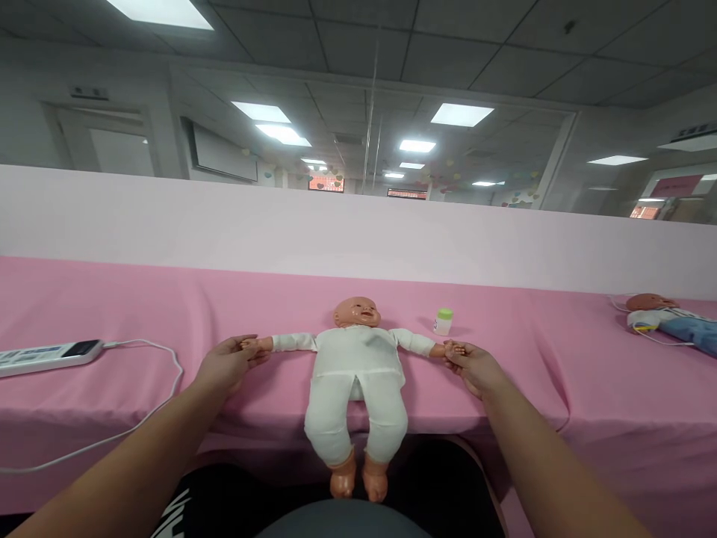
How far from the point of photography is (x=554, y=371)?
492 mm

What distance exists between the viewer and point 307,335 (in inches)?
21.90

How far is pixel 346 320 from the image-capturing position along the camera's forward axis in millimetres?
574

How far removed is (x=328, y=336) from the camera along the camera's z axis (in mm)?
547

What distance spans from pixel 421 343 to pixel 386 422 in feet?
0.658

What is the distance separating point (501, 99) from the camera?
6.249 feet

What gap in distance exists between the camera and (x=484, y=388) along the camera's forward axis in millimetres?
385

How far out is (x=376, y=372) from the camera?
1.324 ft

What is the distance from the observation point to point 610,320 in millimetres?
823

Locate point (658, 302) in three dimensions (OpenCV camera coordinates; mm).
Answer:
(1213, 183, 866)

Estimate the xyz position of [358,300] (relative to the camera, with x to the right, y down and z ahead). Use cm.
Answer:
(0.2, 10.9, 62.6)

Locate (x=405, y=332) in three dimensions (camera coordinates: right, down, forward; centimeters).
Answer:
(11.0, 19.5, 54.4)

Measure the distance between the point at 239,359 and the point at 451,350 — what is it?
0.402 m

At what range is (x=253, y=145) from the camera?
3.996 m

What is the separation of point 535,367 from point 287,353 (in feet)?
1.823

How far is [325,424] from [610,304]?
4.449 ft
